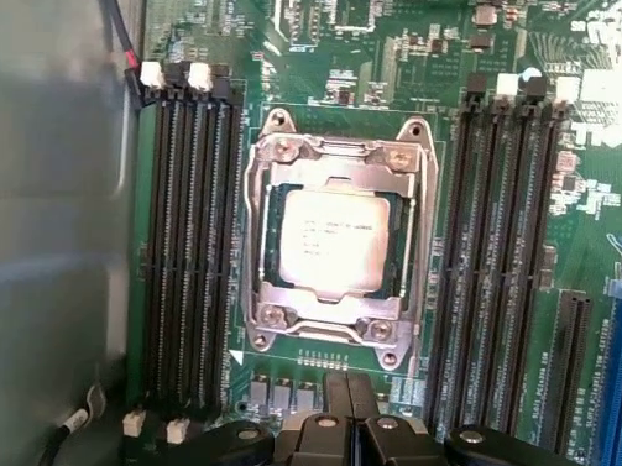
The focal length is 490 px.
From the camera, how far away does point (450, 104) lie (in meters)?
0.195

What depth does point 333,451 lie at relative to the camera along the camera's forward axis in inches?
3.71

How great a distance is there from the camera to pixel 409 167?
19.4cm

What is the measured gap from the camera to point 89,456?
205 mm

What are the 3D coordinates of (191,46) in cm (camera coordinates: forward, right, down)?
(21.2, -5.2, -8.0)

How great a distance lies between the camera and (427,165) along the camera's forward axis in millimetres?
195

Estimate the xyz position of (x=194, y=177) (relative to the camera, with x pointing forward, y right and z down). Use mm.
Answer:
(212, -50, -24)

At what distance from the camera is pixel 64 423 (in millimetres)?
192

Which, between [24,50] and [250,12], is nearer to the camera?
[24,50]

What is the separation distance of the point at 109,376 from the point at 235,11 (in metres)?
0.170

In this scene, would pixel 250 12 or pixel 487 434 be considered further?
pixel 250 12

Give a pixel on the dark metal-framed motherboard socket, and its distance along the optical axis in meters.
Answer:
(340, 241), 0.197 meters

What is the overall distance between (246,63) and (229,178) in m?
0.049

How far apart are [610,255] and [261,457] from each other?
0.160m

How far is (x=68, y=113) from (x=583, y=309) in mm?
203

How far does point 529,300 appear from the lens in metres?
0.191

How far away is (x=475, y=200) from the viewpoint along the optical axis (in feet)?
0.633

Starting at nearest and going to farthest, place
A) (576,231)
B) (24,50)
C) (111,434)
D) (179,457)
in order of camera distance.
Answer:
(179,457)
(24,50)
(576,231)
(111,434)
